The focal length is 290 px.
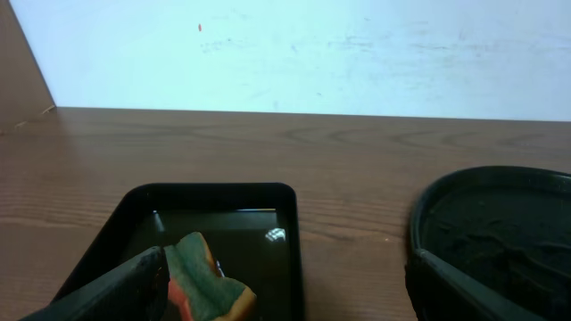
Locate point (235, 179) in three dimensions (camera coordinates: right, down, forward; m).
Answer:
(-0.074, 0.027, 0.411)

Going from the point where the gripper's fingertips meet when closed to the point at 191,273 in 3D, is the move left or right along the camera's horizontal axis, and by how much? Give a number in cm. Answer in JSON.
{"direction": "left", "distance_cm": 8.0}

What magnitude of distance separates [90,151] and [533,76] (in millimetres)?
814

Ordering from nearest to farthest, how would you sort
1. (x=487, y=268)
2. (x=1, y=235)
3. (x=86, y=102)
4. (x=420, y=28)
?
(x=487, y=268), (x=1, y=235), (x=420, y=28), (x=86, y=102)

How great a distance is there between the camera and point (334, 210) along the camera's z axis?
358mm

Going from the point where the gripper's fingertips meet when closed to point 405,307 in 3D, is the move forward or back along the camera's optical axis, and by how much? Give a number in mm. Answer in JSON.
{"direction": "forward", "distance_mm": 157}

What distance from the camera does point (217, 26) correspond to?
1.732 ft

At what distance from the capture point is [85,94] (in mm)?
614

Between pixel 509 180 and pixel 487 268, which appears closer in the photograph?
pixel 487 268

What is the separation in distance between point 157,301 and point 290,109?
0.541 meters

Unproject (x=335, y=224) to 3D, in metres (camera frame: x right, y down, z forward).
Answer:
(0.055, 0.074, 0.338)

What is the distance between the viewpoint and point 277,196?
33.9 cm

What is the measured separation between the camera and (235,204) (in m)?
0.346

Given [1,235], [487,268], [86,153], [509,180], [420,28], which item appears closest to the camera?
[487,268]

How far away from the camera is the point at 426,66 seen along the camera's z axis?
54.7cm

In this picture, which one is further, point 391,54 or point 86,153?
point 391,54

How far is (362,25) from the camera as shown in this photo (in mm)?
515

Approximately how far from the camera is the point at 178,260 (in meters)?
0.252

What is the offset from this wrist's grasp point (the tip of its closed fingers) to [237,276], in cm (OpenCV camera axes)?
(-4.7, 7.6, 17.8)

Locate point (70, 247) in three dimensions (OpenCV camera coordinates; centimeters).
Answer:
(-23.1, 9.2, 30.5)

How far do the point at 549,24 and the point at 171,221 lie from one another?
68.7cm

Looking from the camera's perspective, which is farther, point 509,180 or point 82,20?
point 82,20

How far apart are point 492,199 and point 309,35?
0.392 meters

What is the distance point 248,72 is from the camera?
570mm

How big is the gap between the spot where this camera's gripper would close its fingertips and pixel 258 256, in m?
0.210

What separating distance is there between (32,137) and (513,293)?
2.390 ft

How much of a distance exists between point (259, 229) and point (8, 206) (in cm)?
32.0
